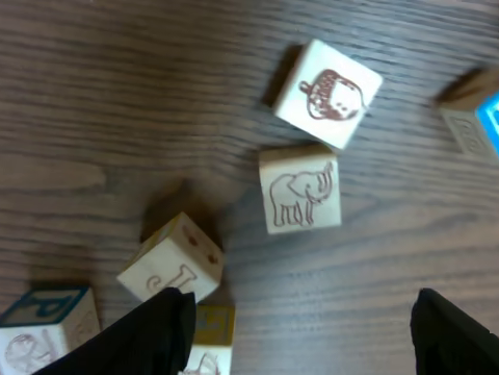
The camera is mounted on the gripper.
The elephant cube located at [300, 188] lies ahead of the gripper tips, along the gripper axis, by 5 cm.
